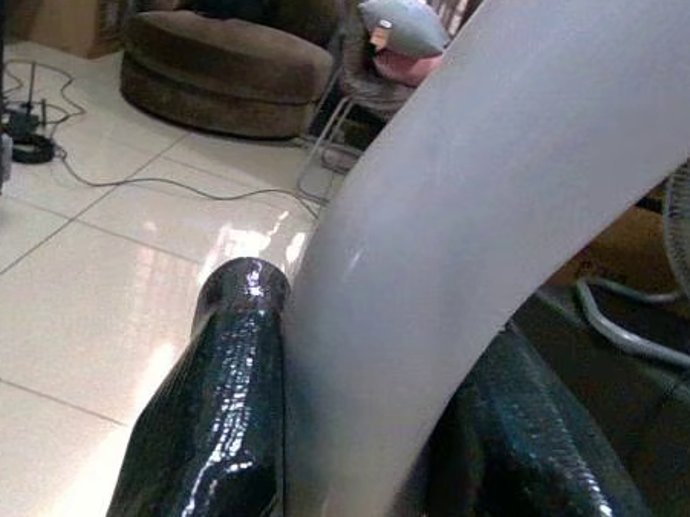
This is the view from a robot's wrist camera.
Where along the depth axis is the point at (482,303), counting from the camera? 6.2 cm
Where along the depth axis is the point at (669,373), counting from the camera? 94.5 cm
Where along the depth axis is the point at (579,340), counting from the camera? 100.6 cm
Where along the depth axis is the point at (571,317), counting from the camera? 101.5 cm
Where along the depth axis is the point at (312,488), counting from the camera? 7.1 cm
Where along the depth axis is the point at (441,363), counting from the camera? 6.3 cm
